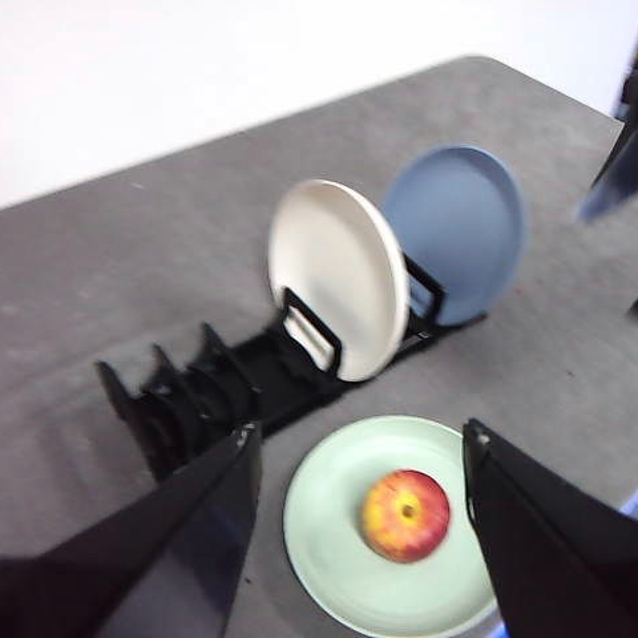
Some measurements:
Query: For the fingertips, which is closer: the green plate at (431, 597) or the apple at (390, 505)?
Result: The apple.
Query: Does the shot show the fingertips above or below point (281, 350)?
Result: Below.
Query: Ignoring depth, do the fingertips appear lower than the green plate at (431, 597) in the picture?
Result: No.
